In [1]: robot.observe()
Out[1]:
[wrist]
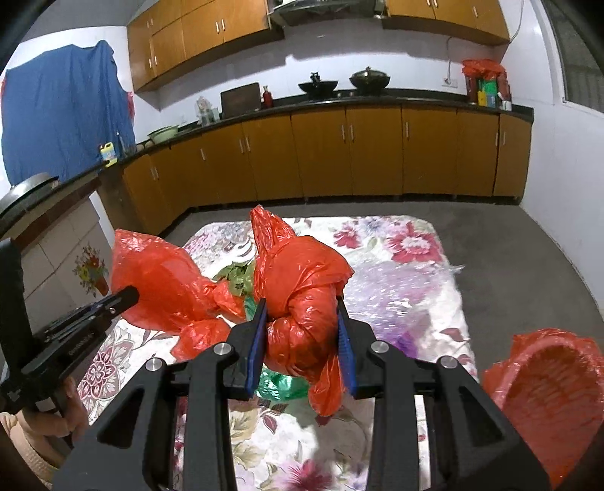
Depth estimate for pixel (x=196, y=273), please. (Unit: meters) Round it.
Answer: 0.22 m.
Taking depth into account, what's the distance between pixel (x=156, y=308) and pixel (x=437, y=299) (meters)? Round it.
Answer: 0.34 m.
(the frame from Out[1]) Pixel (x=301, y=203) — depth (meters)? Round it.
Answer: 1.82 m.
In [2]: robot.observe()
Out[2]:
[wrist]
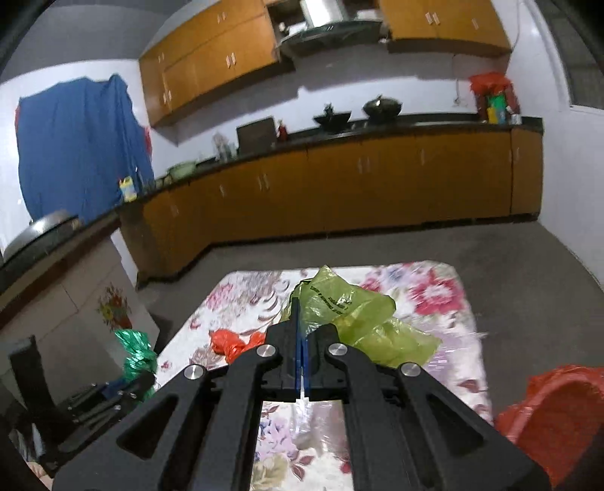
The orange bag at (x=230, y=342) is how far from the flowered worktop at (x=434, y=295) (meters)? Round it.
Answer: 0.36 m.
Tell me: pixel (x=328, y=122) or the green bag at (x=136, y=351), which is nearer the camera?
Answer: The green bag at (x=136, y=351).
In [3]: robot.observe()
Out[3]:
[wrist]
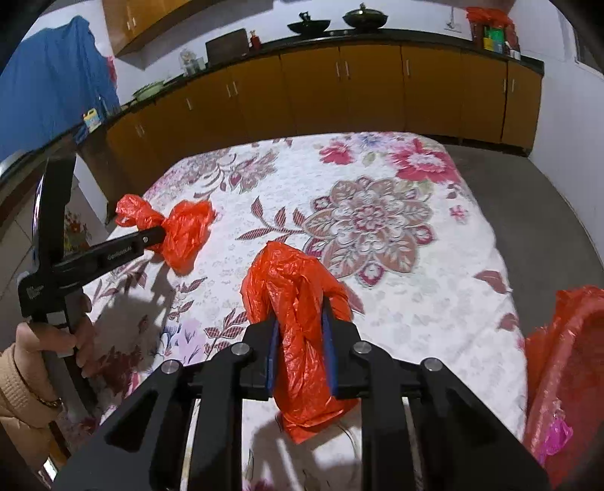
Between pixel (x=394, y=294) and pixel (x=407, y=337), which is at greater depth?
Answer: Pixel (x=394, y=294).
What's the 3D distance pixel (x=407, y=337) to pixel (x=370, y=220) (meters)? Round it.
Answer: 0.12 m.
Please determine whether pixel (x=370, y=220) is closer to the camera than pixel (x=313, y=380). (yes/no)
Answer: No.
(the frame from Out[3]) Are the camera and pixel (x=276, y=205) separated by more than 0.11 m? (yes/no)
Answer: Yes.
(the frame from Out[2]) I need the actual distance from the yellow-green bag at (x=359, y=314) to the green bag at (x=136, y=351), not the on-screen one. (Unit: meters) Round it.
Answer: 0.23 m.
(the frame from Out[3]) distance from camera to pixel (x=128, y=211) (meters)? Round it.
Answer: 0.23 m.
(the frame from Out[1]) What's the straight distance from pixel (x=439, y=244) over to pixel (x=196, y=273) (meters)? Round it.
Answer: 0.41 m.
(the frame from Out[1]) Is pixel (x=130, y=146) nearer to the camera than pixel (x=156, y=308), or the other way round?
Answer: Pixel (x=156, y=308).
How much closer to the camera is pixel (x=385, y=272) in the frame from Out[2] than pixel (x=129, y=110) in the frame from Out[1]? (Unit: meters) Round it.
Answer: 1.08 m.
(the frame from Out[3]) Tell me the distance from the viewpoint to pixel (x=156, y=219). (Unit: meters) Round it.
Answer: 0.23 m.
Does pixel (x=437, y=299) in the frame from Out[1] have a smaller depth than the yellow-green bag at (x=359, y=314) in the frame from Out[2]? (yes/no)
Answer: No.
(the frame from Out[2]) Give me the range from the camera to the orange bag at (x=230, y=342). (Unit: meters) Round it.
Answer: 0.34 m.
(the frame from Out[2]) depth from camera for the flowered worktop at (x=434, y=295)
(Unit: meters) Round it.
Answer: 0.36 m.
